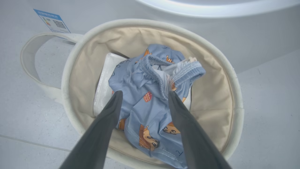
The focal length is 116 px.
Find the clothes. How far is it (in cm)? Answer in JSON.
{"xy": [140, 77], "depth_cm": 19.2}
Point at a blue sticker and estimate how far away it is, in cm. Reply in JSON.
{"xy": [52, 20], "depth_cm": 30.3}
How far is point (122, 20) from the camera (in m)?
0.224
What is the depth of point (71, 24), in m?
0.300
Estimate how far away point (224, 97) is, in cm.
23.2
